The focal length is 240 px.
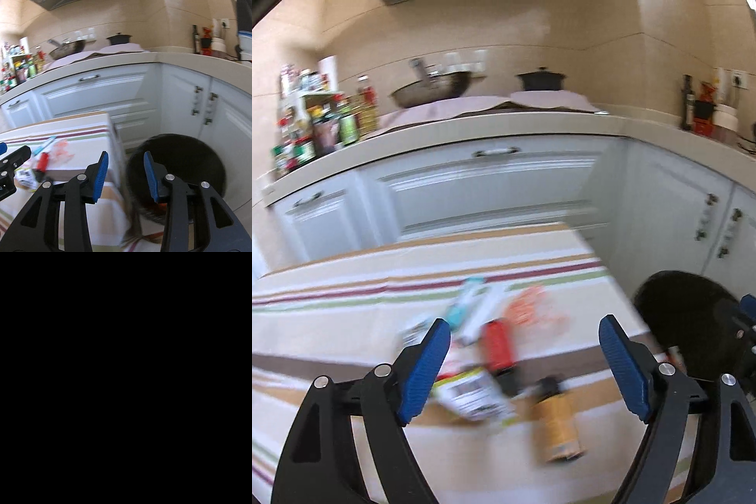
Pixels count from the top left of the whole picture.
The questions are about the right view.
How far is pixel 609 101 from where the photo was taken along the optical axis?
794mm

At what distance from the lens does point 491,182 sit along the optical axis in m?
0.650

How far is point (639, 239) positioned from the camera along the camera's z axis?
0.677 metres

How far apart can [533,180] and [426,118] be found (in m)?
0.367

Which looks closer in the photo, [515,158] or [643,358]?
[643,358]

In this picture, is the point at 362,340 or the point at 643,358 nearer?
the point at 643,358

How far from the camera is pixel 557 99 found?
0.623 m

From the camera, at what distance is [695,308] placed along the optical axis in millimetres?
354

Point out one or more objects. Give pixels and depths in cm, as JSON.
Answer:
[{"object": "white printed carton", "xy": [474, 395], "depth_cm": 14.9}, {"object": "pale countertop", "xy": [520, 123], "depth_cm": 55.2}, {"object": "striped tablecloth", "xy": [327, 310], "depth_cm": 26.5}, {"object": "orange bottle", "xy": [557, 422], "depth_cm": 13.1}, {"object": "orange wrapper", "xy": [528, 310], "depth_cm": 23.4}, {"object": "red bottle", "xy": [497, 345], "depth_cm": 19.3}]

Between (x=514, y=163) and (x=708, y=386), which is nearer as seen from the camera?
(x=708, y=386)

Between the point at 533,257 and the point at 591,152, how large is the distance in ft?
1.596

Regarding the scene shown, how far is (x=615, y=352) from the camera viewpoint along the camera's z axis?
0.088 m

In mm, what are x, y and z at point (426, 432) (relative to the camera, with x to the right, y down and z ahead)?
(-66, 144, 145)

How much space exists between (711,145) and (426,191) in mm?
710

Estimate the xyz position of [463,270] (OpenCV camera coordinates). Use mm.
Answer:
(-55, 25, 316)

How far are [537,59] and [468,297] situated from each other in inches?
46.09

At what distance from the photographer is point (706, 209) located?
1.191 feet

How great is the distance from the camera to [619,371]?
0.081 metres
